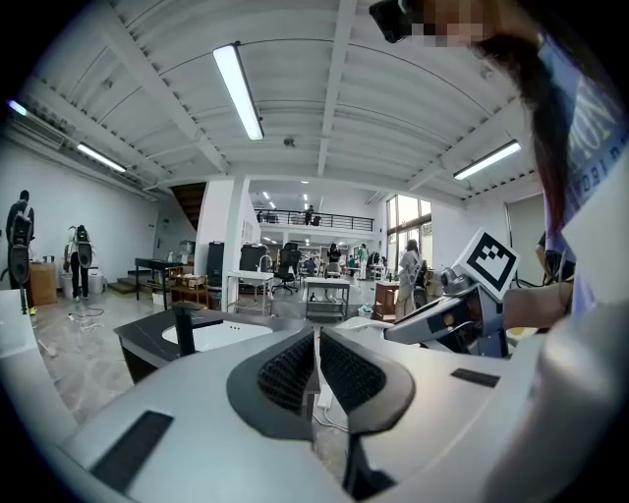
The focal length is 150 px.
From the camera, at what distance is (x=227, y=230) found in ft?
8.106

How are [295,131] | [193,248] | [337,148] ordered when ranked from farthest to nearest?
[193,248] → [337,148] → [295,131]

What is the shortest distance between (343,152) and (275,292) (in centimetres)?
312.1

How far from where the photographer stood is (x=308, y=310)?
2.520 metres

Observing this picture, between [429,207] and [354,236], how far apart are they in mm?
2807

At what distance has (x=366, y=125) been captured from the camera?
156.9cm

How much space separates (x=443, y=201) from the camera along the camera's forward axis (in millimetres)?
2782

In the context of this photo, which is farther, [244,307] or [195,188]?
[195,188]

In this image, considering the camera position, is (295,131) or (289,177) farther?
(289,177)

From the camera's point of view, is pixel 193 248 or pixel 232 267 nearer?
pixel 232 267

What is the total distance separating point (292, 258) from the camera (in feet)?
10.580

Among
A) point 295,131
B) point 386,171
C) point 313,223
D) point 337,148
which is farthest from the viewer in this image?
point 313,223

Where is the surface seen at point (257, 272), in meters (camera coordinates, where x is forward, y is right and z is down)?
(2.589, -1.070, 0.356)

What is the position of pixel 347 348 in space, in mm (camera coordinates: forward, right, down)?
(80, 18, 57)

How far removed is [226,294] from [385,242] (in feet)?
16.701

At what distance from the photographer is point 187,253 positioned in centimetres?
316.7

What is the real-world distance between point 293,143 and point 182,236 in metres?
4.662

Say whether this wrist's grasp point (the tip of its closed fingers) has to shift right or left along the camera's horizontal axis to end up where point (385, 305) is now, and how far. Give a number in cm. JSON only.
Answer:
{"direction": "right", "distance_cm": 120.7}

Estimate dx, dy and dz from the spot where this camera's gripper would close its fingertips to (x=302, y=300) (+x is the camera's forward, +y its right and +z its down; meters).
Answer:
(2.779, -0.301, 0.889)

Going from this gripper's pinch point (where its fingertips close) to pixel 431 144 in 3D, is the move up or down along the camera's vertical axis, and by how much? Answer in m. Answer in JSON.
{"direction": "up", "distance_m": 1.676}

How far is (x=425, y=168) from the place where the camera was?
85.39 inches

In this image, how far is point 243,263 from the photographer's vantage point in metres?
2.905

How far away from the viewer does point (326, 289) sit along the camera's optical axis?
253.4 cm

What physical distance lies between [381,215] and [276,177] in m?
4.049

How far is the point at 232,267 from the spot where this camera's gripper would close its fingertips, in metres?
2.777

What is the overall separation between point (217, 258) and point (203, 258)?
37.4cm

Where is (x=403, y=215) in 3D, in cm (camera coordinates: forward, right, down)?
(514.7, 331.3, -144.0)
